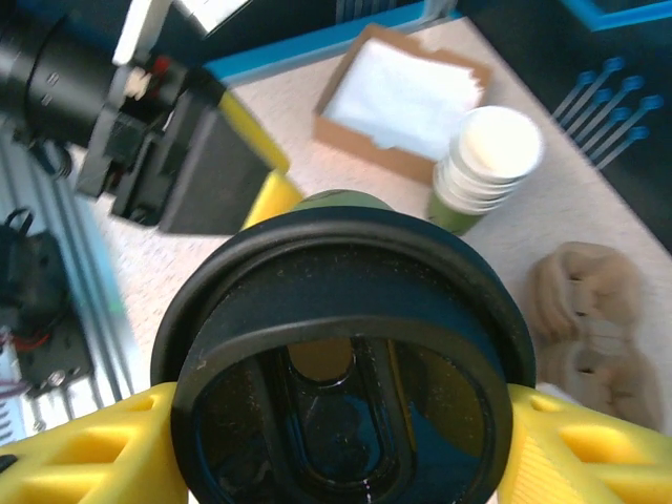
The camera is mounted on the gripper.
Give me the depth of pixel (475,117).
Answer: 0.429 meters
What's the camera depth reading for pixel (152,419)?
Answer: 0.075 meters
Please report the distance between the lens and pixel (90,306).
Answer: 0.491 meters
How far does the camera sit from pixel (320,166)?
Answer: 0.600 meters
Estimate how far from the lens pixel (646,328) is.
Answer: 0.541 meters
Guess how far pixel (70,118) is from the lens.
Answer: 0.185 meters
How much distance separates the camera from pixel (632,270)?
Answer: 0.462 meters
